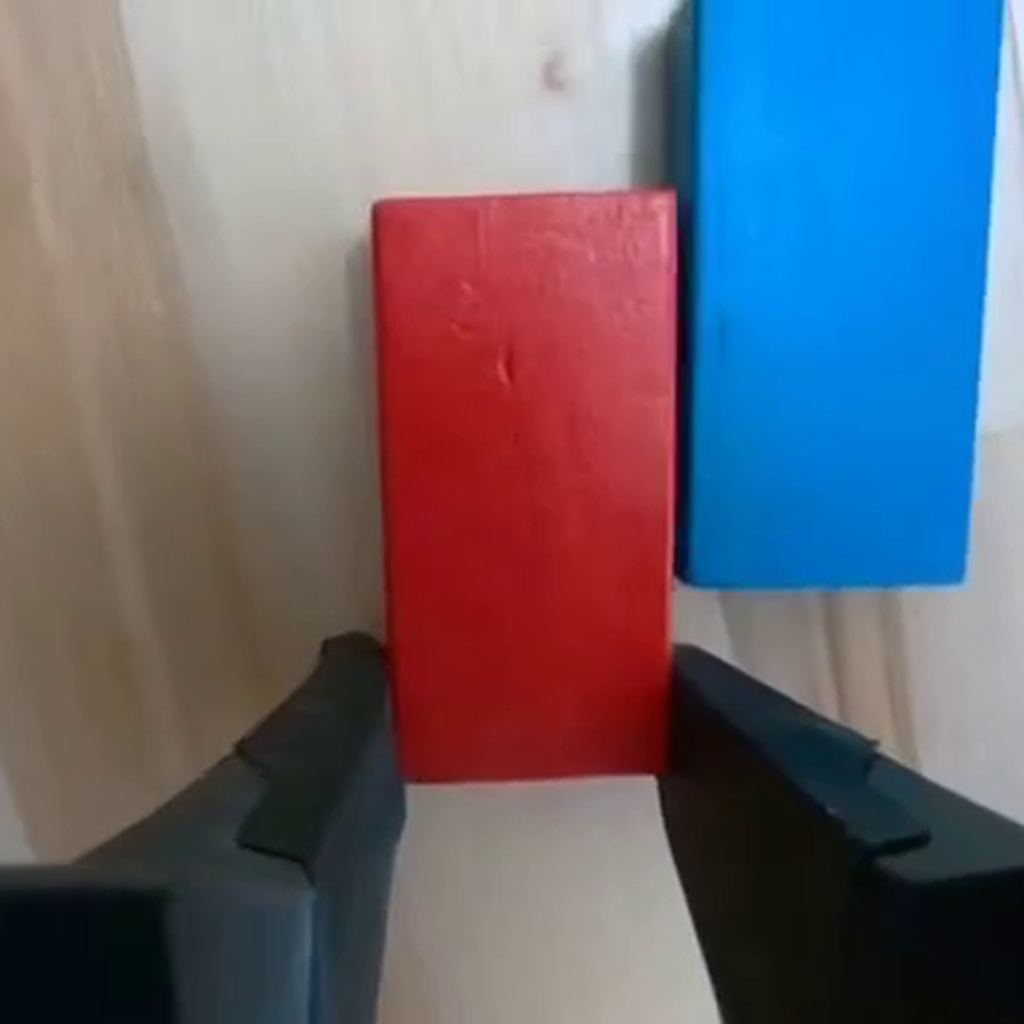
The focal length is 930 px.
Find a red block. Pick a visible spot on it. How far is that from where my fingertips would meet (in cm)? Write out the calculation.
Where the fingertips would meet: pixel (529, 678), depth: about 10.9 cm
Red block: pixel (524, 280), depth: about 8.6 cm
Forward = object depth - fingertip depth = 8.6 - 10.9 = -2.3 cm
Right of the fingertips: about -0.3 cm
Down from the fingertips: about -4.1 cm
Total distance = sqrt(forward^2 + right^2 + down^2) = sqrt((-2.3)^2 + (-0.3)^2 + (-4.1)^2) = 4.7 cm
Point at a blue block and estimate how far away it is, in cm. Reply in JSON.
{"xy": [834, 98], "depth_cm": 8.8}
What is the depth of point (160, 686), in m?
0.110
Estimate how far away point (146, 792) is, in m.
0.112
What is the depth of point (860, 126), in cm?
8.8
